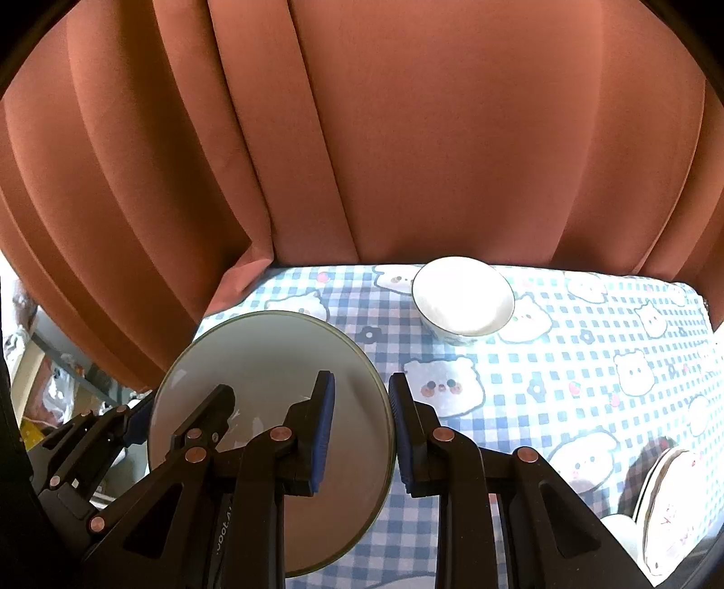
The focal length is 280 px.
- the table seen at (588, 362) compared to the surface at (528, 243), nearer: table seen at (588, 362)
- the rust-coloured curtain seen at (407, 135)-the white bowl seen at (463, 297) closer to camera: rust-coloured curtain
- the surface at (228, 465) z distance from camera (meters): 0.07
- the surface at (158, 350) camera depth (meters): 0.61
